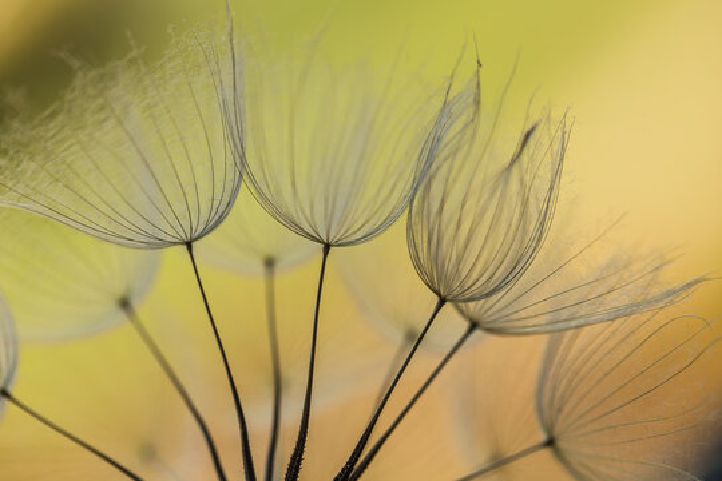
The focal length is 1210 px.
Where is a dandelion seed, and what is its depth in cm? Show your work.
Pixel: (578, 287)
Edge pixels: (460, 311), (703, 277)
Size in pixels = sqrt((703 - 460)**2 + (311 - 277)**2) = 245 px
Physical size ~ 1.2 cm
Depth = focal length * physical size / size in pixels = 1210 * 1.2 / 245 = 5.9 cm
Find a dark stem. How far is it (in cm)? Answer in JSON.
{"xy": [393, 366], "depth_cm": 7.4}
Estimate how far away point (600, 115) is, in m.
0.082
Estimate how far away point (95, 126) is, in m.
0.061
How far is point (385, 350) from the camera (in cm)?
7.5
